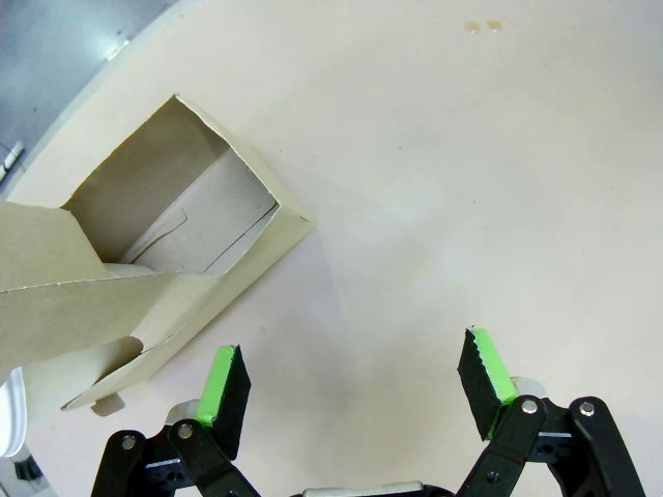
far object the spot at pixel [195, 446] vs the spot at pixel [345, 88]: the spot at pixel [345, 88]
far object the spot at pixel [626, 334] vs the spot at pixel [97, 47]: the spot at pixel [97, 47]
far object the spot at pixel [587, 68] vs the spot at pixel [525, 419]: the spot at pixel [587, 68]
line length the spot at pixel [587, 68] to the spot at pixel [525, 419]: 28 cm
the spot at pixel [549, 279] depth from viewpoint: 22 cm
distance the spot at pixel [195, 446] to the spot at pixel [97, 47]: 193 cm
